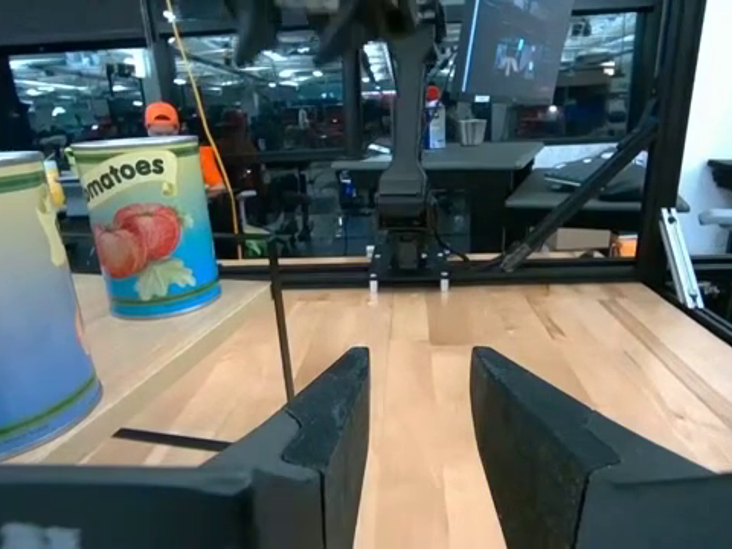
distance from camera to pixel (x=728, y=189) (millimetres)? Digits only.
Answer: 2777
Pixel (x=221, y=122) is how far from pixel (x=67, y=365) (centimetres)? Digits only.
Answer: 331.9
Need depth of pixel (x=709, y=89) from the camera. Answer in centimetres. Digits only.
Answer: 261.1
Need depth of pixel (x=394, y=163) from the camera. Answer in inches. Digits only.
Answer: 28.6
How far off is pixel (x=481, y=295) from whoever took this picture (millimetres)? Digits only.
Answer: 718
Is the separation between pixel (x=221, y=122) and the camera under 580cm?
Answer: Yes
